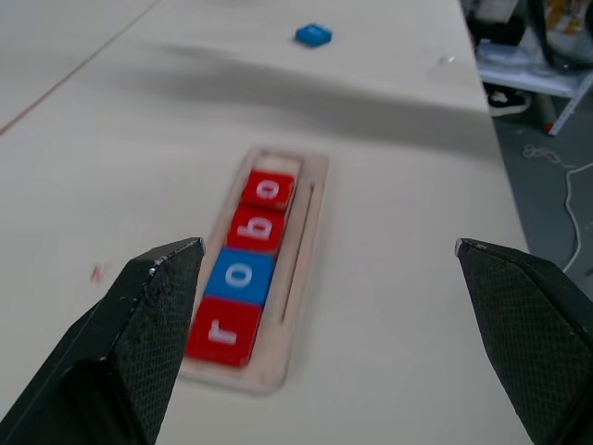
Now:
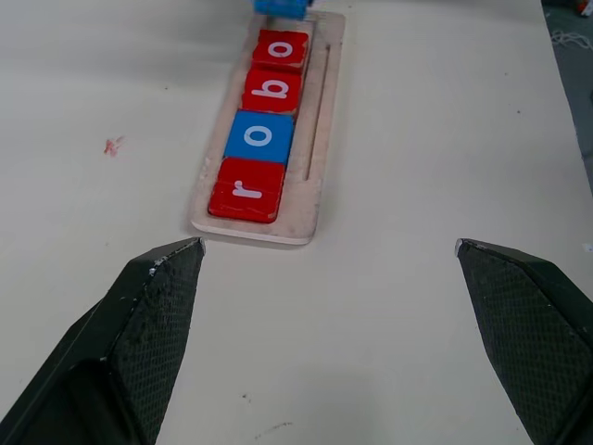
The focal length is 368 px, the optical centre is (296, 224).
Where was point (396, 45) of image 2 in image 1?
[374, 187]
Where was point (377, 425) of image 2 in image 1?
out of view
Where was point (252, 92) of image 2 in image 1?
[237, 230]
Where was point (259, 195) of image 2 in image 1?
[234, 336]
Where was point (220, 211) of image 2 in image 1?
[194, 353]
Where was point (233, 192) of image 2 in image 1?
[209, 332]
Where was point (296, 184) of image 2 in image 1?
[270, 327]
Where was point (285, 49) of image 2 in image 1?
[272, 189]
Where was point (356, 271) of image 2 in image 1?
[323, 424]
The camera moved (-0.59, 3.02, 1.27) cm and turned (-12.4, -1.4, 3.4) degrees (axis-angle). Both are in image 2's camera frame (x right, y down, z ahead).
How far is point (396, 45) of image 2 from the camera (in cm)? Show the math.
Same point in image 1: (374, 187)
Lens distortion: small
Without the rotation = (374, 187) rotated by (12.4, 1.4, -3.4) degrees = (383, 98)
Parallax in y = 98 - 45 = 53 px
Pixels from centre = 98 - 224 = -126 px
Depth = (focal length * move down - pixels from centre * move ahead) / parallax = (368 * 3.02 - (-126) * 1.27) / 53 = (1111.36 - (-160.02)) / 53 = 1271.38 / 53 = 24.0 cm
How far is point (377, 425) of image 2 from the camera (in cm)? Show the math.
Same point in image 1: out of view, so can't triangulate
Estimated depth ~ 13.2 cm
